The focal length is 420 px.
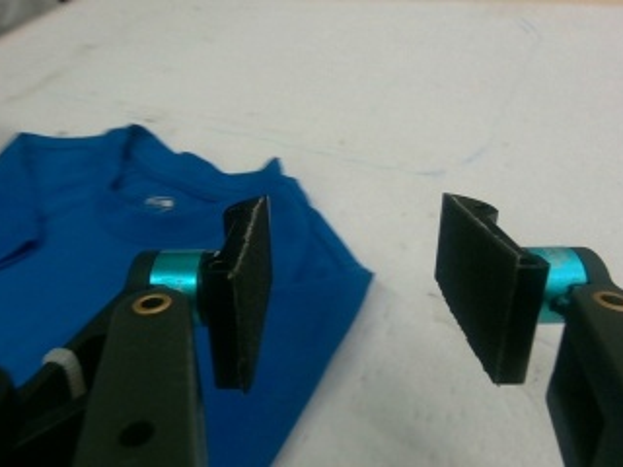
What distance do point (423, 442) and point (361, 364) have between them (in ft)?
0.108

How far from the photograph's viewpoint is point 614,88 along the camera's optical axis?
0.227 meters

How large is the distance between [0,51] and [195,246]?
1.599 feet

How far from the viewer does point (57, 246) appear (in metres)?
0.228

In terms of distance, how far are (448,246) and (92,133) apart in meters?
0.299

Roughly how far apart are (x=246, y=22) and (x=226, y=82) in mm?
113

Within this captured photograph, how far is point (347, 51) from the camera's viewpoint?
12.49 inches

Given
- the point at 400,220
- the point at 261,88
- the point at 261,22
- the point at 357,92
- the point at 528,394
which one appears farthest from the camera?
the point at 261,22

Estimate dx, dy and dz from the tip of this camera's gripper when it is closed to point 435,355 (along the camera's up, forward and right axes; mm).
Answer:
(-37, 40, 35)

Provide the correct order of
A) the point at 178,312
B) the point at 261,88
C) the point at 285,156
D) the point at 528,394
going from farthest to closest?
1. the point at 261,88
2. the point at 285,156
3. the point at 528,394
4. the point at 178,312

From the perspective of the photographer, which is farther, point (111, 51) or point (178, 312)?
point (111, 51)

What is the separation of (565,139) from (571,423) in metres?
0.182

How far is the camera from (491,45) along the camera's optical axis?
28.2 centimetres

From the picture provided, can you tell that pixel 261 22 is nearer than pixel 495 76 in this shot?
No

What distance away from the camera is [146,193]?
240 millimetres

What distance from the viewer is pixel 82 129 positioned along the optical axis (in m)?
0.324

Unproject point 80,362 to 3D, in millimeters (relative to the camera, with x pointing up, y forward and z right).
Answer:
(-21, 69, -38)

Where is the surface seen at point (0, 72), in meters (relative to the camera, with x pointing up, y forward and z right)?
(0.173, 0.452, -0.334)

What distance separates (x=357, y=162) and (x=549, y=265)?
16.3cm

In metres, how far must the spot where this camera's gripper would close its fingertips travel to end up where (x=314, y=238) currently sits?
0.078

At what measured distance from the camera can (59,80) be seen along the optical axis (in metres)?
0.400

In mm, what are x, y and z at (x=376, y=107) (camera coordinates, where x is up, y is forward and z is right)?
(77, 261, 40)

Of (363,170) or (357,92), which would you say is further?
(357,92)

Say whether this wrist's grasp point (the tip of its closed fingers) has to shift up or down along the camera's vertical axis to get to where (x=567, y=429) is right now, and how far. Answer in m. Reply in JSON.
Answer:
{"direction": "down", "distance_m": 0.026}

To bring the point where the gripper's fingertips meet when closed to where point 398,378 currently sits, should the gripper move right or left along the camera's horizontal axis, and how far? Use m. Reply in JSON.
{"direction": "right", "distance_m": 0.021}

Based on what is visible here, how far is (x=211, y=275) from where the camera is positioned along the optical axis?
3.12 inches

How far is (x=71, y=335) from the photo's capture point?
186mm
